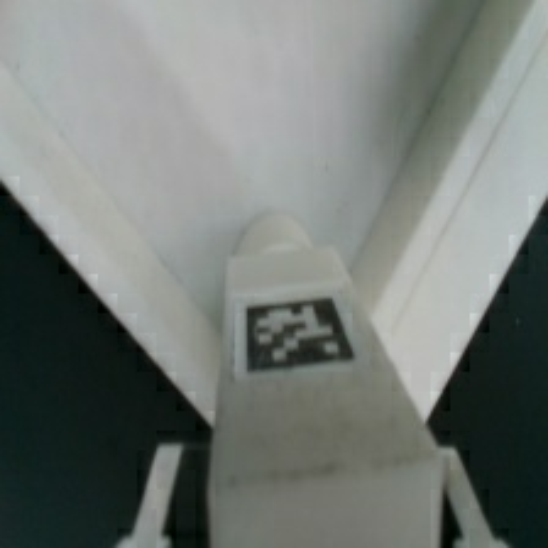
When the point at <338, 231> and the point at <458, 228> are compared by distance to the camera, the closer is the point at <458, 228>.
When the point at <162, 265> and the point at <478, 196> are compared by distance to the camera, the closer is the point at <478, 196>.
The point at <177, 67> has a depth from the camera of 12.5 centimeters.
The point at <250, 103> is at a depth of 12.9 centimeters.
The scene depth at the point at <466, 140> is 11.1 centimeters.
The distance separating the point at <338, 231> and the point at <177, 67> is roughly 6.3 centimeters.
The Euclidean distance from the point at <466, 140> to the point at <478, 196> measures 1.0 centimeters.
